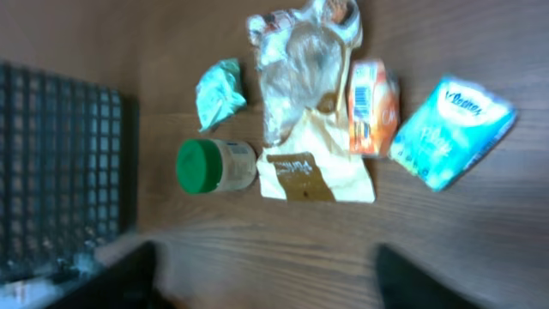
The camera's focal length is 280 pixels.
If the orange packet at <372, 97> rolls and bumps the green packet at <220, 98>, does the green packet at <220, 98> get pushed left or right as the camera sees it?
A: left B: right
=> A
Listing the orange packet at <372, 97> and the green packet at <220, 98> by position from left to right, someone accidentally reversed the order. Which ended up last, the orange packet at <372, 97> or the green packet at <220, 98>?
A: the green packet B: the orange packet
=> A
